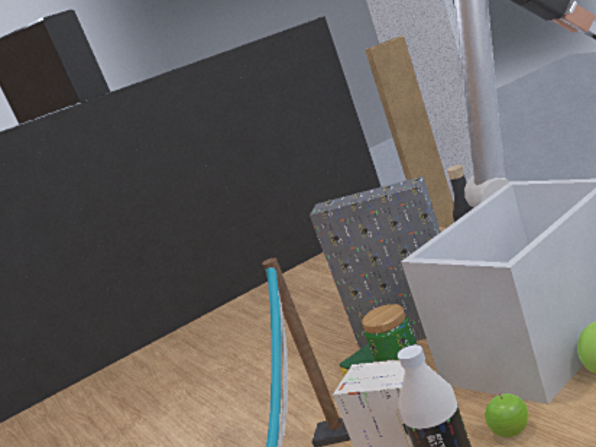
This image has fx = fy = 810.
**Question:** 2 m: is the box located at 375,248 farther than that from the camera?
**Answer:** no

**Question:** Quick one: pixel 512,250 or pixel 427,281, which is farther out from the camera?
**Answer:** pixel 512,250

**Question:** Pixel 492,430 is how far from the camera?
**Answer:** approx. 1.05 m

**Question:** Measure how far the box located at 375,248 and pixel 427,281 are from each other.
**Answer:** approx. 0.22 m

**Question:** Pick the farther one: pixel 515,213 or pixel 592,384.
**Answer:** pixel 515,213

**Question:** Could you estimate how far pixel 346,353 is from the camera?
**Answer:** approx. 1.47 m

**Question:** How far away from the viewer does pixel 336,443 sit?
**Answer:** approx. 1.20 m

